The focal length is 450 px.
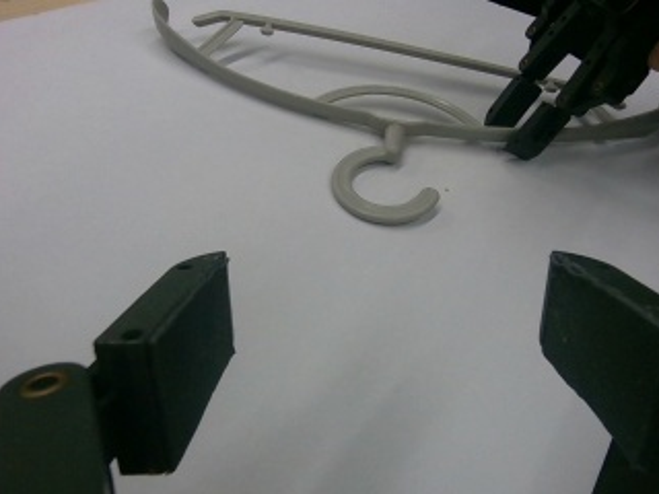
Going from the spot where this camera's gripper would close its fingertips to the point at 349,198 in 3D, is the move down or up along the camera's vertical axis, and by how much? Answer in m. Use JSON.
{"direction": "up", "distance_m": 0.035}

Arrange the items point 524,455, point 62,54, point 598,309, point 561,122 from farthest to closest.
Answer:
point 62,54
point 561,122
point 524,455
point 598,309

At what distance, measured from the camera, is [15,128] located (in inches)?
10.97

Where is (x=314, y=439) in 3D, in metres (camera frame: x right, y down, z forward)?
(-0.006, 0.072, 0.166)

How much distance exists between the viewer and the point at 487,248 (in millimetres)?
243

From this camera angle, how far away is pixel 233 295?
208 mm

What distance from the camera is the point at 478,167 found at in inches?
11.56

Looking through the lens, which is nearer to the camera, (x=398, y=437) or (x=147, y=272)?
(x=398, y=437)

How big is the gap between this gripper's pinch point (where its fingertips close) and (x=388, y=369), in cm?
8.8

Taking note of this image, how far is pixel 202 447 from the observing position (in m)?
0.161

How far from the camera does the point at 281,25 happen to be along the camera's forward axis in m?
0.361

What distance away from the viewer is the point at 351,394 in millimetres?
179

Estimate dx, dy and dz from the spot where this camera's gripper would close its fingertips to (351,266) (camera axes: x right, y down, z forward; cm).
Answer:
(-0.4, 0.2, 11.3)

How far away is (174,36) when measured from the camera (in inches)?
13.65

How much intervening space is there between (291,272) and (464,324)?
0.086 meters

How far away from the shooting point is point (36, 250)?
0.217 metres

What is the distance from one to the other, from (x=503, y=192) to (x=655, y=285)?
0.099 meters

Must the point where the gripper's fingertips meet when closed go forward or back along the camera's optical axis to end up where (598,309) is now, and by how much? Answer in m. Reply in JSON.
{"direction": "back", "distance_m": 0.032}

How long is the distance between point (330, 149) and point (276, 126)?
0.042 m

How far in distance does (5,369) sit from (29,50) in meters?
0.276

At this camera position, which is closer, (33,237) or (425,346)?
(425,346)

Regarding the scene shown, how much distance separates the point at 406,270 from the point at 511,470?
0.100 meters

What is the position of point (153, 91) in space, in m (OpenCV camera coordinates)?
(-0.123, -0.109, 0.320)

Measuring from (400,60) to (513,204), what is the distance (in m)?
0.189

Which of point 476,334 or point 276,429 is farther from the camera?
point 476,334

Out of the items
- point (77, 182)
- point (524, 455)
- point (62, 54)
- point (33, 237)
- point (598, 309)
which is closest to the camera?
point (598, 309)

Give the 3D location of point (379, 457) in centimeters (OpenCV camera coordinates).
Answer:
(1.9, 7.8, 16.3)
